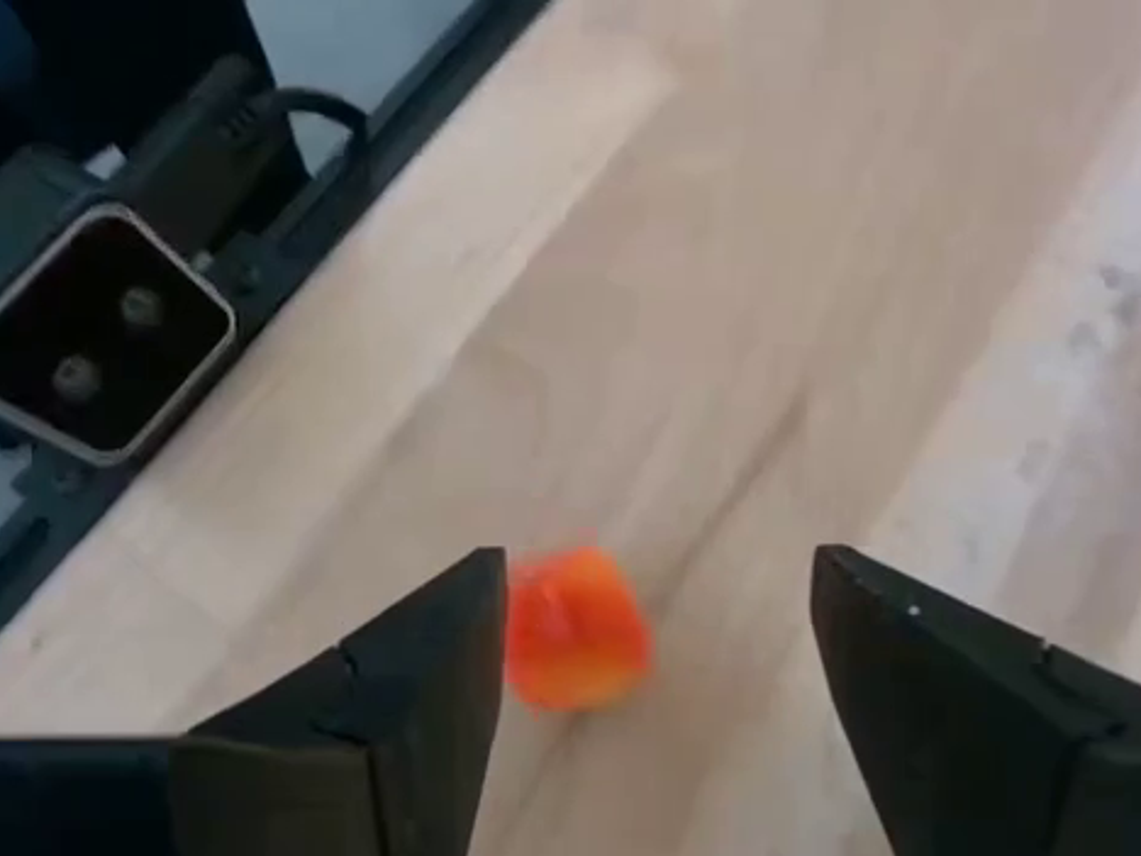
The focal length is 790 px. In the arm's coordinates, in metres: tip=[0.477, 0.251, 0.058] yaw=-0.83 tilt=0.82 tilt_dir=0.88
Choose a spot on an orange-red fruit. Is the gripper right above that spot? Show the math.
Orange-red fruit: at (581, 647)
Where the gripper would land: (669, 642)
Offset right in the picture ~ -0.013 m
Offset up in the picture ~ -0.006 m
Picture right, in the arm's axes = (cos(yaw), sin(yaw)) = (cos(-0.83), sin(-0.83)) = (0.675, -0.738)
Picture up, in the arm's axes = (-sin(yaw), cos(yaw)) = (0.738, 0.675)
Move = offset right * picture right + offset up * picture up = -0.013 * (0.675, -0.738) + (-0.006) * (0.738, 0.675) = (-0.013, 0.006) m
Goal = tip + move = (0.477, 0.251) + (-0.013, 0.006) = (0.464, 0.257) m
Distance to move = sqrt((-0.013)**2 + 0.006**2) = 0.014 m
Lined up (within 0.02 m)? 0.014 < 0.02, so yes
